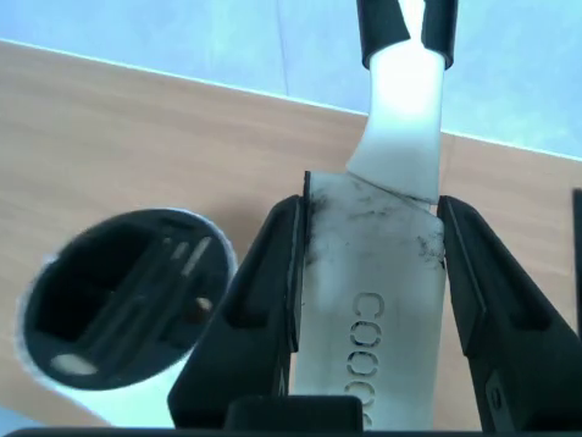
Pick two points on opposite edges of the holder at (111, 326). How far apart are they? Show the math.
Physical span: about 16.0 cm
Opposite edges: (80, 403), (159, 209)
Span in pixels = sqrt((159 - 80)^2 + (403 - 209)^2) = 209 px
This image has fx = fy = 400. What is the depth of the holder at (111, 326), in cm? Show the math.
Distance = focal length * physical span / span in pixels = 400 * 16.0 / 209 = 30.6 cm
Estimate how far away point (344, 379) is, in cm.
13.1
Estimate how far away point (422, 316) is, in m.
0.136
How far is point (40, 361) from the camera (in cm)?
26.4
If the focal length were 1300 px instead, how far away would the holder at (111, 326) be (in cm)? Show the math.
Distance = focal length * physical span / span in pixels = 1300 * 16.0 / 209 = 99.5 cm
